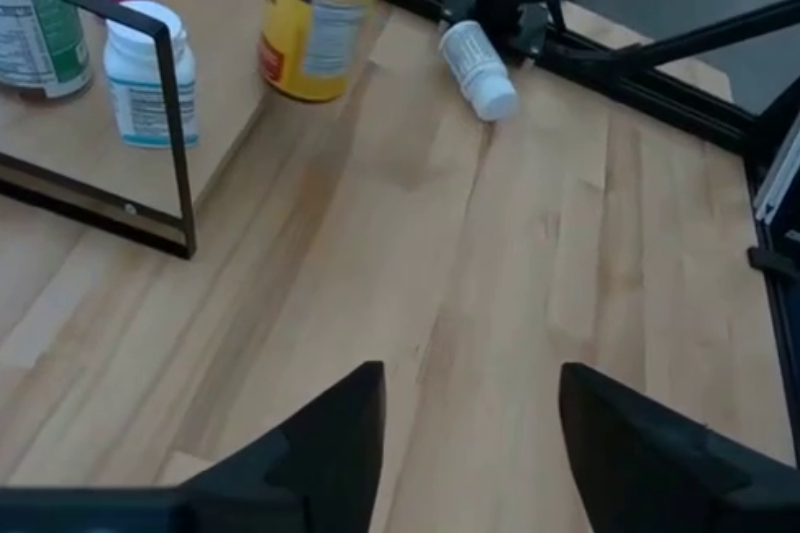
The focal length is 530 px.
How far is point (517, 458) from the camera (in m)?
0.378
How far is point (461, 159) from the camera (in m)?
0.514
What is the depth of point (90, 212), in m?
0.360
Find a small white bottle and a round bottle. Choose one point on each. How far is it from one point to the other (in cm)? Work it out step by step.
Small white bottle: pixel (466, 46), depth ~ 53.9 cm
Round bottle: pixel (22, 31), depth ~ 30.5 cm
Offset across the image ~ 29.2 cm
Depth offset = 53.9 - 30.5 = 23.4 cm
Distance = sqrt(offset across the image**2 + depth offset**2) = sqrt(29.2**2 + 23.4**2) = 37.4 cm
